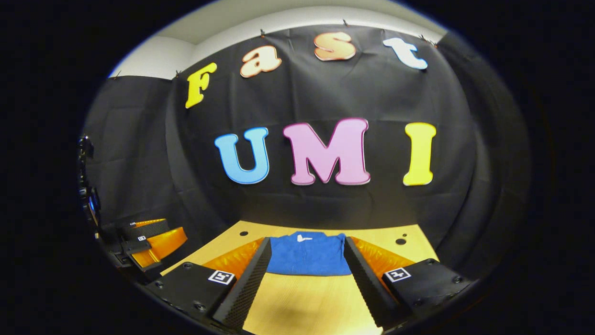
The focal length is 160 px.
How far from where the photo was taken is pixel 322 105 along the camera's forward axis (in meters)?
0.568

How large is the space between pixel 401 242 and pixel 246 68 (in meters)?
1.226

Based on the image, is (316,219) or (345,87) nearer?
(345,87)

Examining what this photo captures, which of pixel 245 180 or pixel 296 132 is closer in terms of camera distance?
pixel 296 132

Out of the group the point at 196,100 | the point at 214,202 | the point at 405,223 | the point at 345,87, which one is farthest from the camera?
the point at 214,202

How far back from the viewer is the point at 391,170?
0.557 meters

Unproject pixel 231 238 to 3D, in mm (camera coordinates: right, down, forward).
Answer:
(-388, 471, 744)

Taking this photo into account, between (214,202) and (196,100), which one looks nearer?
(196,100)

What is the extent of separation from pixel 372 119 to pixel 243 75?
0.663 meters

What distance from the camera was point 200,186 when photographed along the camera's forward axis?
0.921 metres

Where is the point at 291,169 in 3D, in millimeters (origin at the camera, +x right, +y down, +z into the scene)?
(-26, 12, 696)

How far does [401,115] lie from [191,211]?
137.7 cm

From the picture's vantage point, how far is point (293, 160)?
67.8 centimetres

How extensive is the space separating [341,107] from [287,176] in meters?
0.421

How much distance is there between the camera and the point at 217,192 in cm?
89.1

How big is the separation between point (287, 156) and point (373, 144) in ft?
1.224

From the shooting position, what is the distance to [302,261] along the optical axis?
20.05 inches

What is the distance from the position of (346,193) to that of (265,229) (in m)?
0.543

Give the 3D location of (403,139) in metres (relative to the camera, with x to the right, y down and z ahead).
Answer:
(0.431, -0.136, 0.504)

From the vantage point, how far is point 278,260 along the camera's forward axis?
1.729 feet

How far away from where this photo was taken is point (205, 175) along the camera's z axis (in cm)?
87.7

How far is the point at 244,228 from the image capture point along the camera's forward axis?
868 millimetres

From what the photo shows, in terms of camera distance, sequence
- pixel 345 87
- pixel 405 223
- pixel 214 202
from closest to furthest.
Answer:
pixel 345 87
pixel 405 223
pixel 214 202
